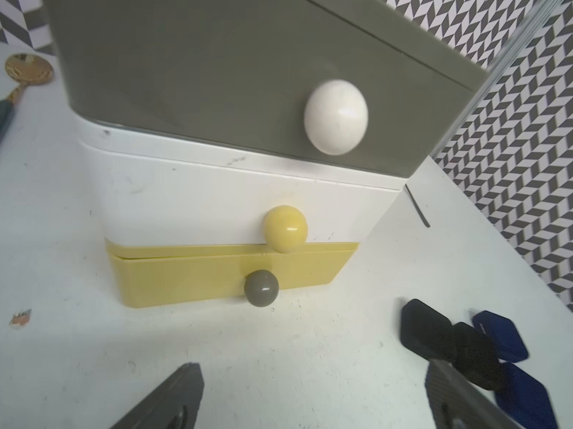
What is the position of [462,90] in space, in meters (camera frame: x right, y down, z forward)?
(0.105, -0.069, 0.142)

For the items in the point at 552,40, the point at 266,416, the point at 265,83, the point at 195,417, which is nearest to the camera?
the point at 195,417

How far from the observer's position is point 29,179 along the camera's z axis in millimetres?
249

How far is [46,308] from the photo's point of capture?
184mm

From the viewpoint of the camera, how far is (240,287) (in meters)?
0.225

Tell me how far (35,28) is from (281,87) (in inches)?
18.84

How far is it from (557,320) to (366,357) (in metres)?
0.461

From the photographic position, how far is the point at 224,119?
11.5 cm

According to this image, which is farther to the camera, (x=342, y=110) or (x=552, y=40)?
(x=552, y=40)

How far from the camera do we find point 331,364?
0.222 m

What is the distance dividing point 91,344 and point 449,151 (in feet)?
3.035

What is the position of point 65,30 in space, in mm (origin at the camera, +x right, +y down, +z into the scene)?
(-69, -54, 86)

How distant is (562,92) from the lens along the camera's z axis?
1.767 ft

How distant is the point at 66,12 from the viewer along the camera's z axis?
8.3 cm

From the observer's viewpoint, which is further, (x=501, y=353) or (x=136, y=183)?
(x=501, y=353)

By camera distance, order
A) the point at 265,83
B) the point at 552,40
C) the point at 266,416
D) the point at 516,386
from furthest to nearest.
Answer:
the point at 552,40, the point at 516,386, the point at 266,416, the point at 265,83

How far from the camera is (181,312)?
211mm

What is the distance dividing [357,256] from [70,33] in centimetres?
32.2

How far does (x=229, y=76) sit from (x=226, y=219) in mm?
80

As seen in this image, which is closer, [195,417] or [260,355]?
[195,417]

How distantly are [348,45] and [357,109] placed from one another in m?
0.025

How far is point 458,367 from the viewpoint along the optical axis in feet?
0.840

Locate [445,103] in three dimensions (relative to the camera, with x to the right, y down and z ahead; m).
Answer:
(0.097, -0.063, 0.145)
